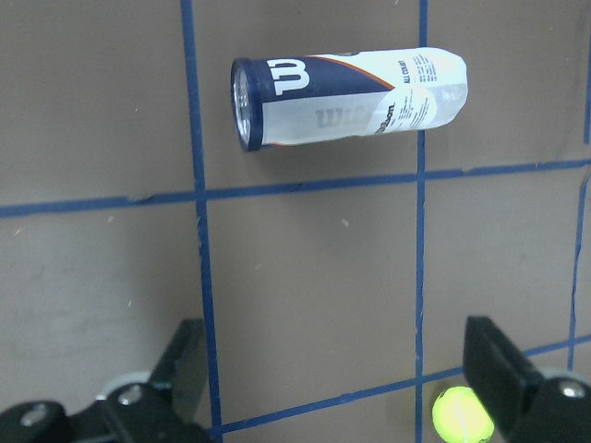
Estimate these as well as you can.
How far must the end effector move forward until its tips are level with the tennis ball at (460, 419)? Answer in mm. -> 276 millimetres
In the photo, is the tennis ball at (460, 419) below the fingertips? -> yes
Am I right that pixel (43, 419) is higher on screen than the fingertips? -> no
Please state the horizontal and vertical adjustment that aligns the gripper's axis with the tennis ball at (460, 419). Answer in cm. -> right 15.6 centimetres and down 24.3 centimetres
